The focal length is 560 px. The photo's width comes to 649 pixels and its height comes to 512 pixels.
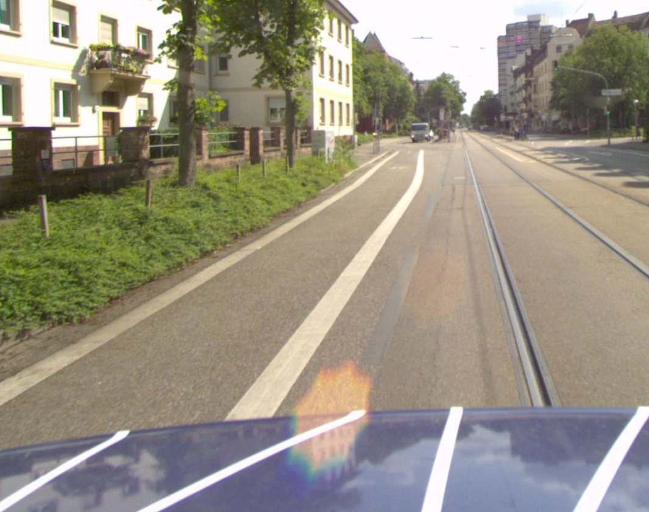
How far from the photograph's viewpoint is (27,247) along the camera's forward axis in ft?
24.0

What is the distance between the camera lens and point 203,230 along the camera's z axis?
8.59 metres

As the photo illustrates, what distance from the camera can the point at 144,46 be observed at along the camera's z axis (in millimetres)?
27535

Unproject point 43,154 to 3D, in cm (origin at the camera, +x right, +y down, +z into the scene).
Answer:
(-551, -220, 1287)

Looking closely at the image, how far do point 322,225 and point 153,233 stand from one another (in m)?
3.28

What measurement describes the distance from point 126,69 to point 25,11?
4547 millimetres

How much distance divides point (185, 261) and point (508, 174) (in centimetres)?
1336

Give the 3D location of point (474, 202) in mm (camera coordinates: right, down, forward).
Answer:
(3385, -1120, 12176)

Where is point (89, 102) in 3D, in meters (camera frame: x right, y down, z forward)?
(-8.86, -6.14, 23.80)

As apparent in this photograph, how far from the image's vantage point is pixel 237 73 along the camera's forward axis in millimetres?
33372

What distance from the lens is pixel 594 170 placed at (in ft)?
59.8

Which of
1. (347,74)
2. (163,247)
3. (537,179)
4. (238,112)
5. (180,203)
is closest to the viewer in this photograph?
(163,247)

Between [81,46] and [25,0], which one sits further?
[81,46]

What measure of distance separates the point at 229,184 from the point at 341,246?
10.6 feet

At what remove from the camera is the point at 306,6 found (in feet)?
44.7

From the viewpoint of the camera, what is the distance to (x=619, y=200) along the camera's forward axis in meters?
11.2

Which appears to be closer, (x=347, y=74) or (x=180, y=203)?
(x=180, y=203)

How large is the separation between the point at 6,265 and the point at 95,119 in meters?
19.8

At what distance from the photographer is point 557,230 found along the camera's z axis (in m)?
8.52

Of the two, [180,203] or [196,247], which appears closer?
[196,247]

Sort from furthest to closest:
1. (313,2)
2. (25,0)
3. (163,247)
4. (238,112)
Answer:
(238,112)
(25,0)
(313,2)
(163,247)

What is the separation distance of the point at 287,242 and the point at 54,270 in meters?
3.63

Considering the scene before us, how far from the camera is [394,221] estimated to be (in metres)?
10.0
